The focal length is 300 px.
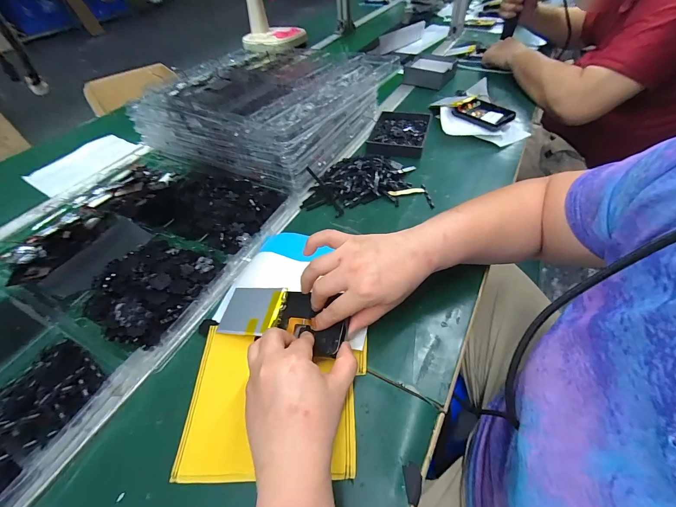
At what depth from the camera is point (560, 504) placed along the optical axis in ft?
0.626

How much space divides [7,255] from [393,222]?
616 mm

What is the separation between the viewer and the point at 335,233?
0.317 meters

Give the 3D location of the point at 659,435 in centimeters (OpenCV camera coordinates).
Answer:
(18.1, 10.3, 16.9)

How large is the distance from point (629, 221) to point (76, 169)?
3.162 ft

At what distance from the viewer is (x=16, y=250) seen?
1.557 feet

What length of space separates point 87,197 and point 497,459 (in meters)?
0.752

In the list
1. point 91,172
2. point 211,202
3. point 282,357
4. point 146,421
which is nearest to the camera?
point 282,357

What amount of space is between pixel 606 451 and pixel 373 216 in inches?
14.40

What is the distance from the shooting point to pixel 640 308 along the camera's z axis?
20.1cm

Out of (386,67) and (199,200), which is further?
(386,67)

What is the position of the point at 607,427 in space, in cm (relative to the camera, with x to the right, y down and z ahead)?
(18.1, 11.7, 20.1)

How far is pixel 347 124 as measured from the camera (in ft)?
1.924

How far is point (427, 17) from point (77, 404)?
67.96 inches

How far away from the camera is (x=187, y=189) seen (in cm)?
50.4

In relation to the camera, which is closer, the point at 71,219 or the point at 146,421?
the point at 146,421

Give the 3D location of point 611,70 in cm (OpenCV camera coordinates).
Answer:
(51.5, -34.5, 56.5)

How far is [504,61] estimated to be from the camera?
0.781m

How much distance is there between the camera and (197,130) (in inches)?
21.89

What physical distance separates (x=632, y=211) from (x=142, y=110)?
2.523 ft

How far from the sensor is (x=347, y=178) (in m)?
0.523

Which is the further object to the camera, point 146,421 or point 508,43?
point 508,43

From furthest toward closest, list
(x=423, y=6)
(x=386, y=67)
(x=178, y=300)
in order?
(x=423, y=6)
(x=386, y=67)
(x=178, y=300)
